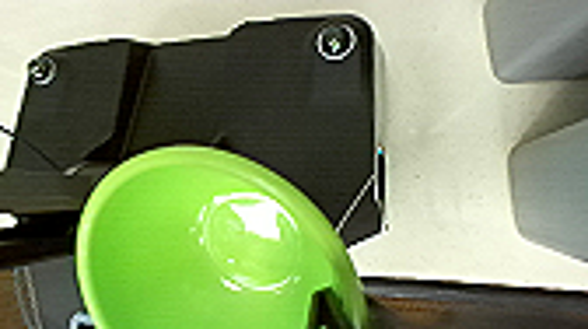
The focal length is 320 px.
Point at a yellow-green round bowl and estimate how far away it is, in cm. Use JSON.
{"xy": [218, 253], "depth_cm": 16.1}
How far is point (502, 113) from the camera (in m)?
0.674
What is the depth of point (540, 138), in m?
0.572
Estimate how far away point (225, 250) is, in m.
0.161
